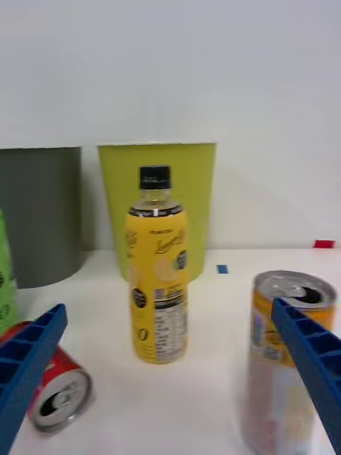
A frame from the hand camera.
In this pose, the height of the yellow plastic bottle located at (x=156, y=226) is 0.203 meters.
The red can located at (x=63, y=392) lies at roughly 0.230 meters from the camera.
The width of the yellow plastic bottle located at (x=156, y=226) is 0.059 meters.
